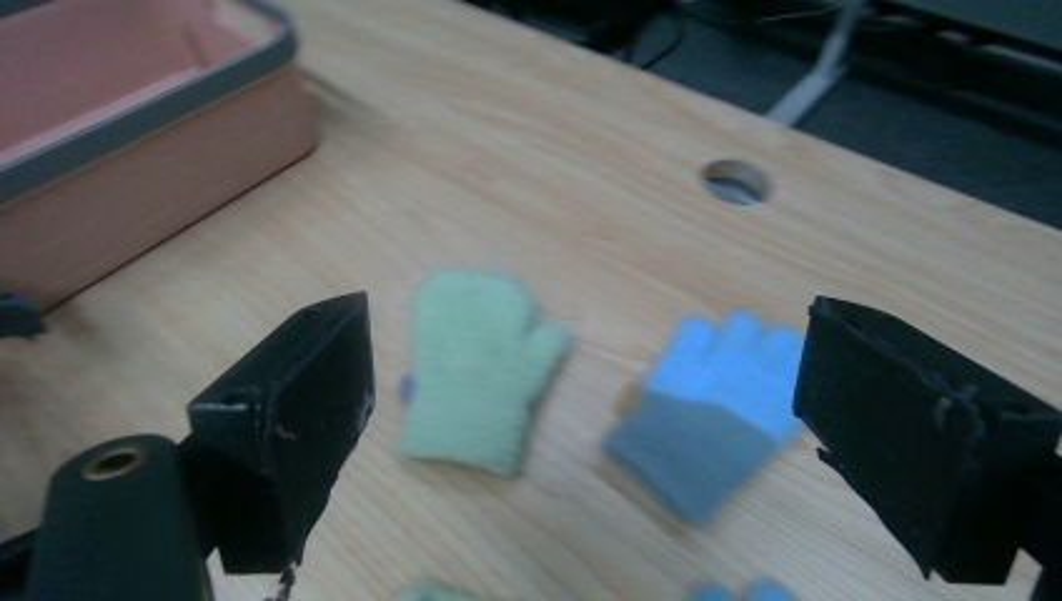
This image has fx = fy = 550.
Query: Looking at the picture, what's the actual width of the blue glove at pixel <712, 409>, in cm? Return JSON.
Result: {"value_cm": 7.1}
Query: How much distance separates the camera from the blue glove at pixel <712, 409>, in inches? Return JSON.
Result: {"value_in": 10.5}
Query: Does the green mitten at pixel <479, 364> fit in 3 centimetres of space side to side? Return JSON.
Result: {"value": false}
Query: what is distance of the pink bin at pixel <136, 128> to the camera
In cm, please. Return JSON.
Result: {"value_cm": 29.4}
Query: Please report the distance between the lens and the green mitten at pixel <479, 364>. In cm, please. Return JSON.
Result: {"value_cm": 27.6}
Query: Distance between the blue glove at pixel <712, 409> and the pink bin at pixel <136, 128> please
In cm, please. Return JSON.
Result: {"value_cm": 33.9}
